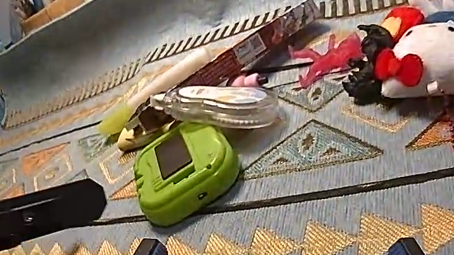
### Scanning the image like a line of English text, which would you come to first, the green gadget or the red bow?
the green gadget

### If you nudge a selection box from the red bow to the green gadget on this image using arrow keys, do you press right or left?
left

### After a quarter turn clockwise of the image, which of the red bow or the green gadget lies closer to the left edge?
the green gadget

